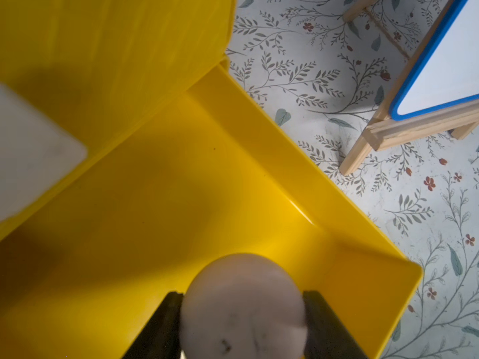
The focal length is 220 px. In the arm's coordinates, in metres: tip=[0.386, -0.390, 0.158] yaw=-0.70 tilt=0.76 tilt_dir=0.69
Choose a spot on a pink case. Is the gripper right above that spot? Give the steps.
Pink case: at (242, 326)
Spot straight below the gripper: (240, 302)
Gap right in the image ≈ -0.003 m
Gap up in the image ≈ -0.001 m
Image right, in the arm's axes = (cos(yaw), sin(yaw)) = (cos(-0.70), sin(-0.70)) = (0.765, -0.644)
Image up, in the arm's axes = (-sin(yaw), cos(yaw)) = (0.644, 0.765)
Move = gap right × image right + gap up × image up = -0.003 × (0.765, -0.644) + (-0.001) × (0.644, 0.765) = (-0.003, 0.001) m
Target = tip + move = (0.386, -0.390) + (-0.003, 0.001) = (0.383, -0.389) m
Distance to move = √((-0.003)² + 0.001²) = 0.003 m
Lined up (within 0.02 m)? 0.003 < 0.02, so yes
